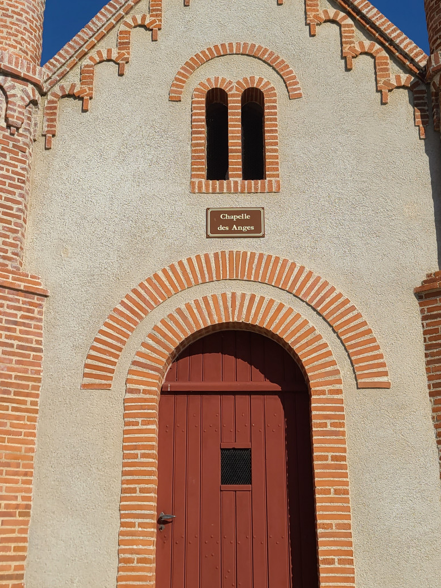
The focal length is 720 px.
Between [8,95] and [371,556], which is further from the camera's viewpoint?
[8,95]

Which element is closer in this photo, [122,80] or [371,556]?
[371,556]

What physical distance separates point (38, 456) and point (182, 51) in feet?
15.6

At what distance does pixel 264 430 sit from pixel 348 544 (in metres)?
1.26

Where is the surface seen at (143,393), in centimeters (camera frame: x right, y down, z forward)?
(-74, 94, 698)

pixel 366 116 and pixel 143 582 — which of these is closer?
pixel 143 582

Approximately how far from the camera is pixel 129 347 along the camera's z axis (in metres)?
7.14

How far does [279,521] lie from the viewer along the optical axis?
6782mm

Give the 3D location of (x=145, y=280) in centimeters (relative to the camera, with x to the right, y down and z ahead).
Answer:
(-76, -15, 734)

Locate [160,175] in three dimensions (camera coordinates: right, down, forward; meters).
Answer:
(-0.65, -1.29, 7.77)

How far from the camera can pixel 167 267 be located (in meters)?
7.37

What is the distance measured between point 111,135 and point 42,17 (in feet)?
6.12

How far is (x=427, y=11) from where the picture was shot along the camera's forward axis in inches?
316

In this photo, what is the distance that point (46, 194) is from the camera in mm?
7810

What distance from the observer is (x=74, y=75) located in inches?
326

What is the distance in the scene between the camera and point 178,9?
335 inches

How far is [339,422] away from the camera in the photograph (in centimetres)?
671

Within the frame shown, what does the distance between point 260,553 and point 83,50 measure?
581cm

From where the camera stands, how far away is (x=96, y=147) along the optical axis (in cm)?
797

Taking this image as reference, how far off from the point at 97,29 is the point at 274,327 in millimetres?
4207

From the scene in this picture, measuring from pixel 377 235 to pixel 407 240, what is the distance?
308mm
